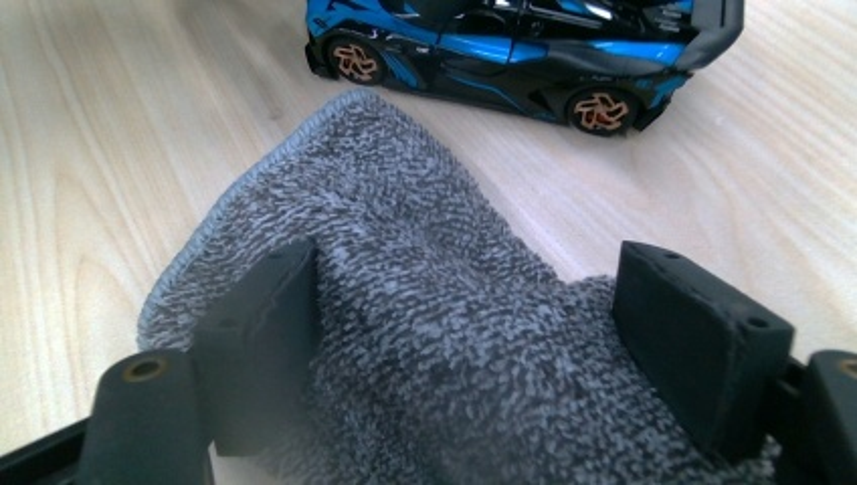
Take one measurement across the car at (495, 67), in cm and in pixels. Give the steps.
True size ≈ 13.3 cm
Opposite edges: (310, 67), (700, 67)
Size in the image = 700 - 310 = 390 px
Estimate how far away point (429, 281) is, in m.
0.091
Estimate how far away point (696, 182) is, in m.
0.144
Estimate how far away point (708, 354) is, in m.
0.069
